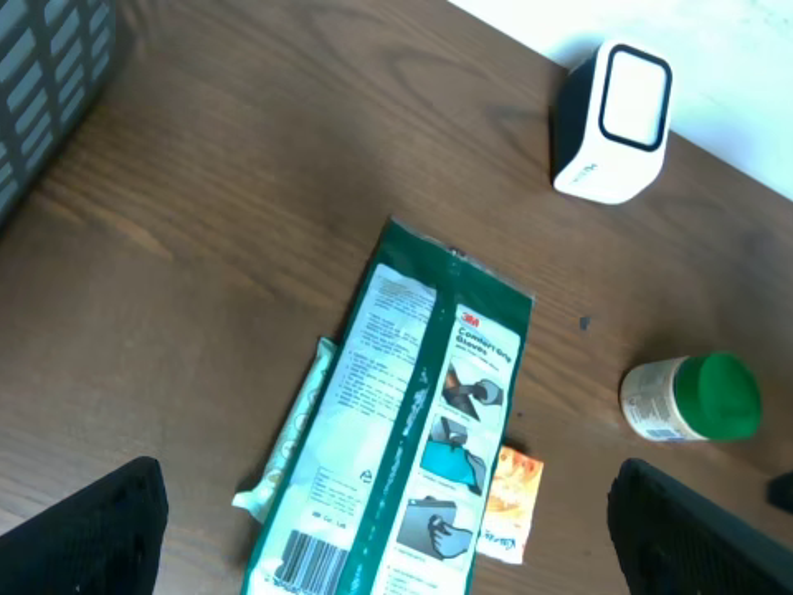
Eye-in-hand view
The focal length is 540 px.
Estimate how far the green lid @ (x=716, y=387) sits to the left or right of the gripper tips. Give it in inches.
right: 10.0

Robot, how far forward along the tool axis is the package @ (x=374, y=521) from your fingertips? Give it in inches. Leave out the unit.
6.5

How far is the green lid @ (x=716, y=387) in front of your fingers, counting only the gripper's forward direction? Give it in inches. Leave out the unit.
10.4

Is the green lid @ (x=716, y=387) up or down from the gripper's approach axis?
down

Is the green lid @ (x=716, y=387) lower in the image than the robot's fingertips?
no

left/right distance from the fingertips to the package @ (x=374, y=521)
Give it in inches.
left: 0.2

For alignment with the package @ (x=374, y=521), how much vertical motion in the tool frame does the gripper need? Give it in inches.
down: 7.7

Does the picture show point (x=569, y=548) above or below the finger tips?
below

